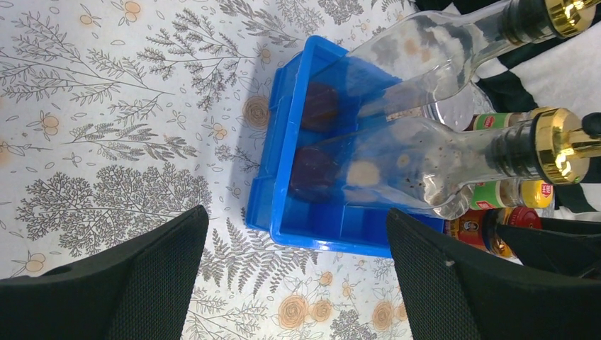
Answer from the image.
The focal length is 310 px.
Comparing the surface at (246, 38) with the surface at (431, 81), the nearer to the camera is the surface at (431, 81).
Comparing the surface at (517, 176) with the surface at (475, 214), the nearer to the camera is the surface at (517, 176).
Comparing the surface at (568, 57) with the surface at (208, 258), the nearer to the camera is the surface at (208, 258).
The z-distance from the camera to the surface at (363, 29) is 43.3 centimeters.
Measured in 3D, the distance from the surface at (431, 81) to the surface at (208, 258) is 26.4 centimeters.
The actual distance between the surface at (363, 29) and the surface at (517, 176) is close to 35.2 centimeters.
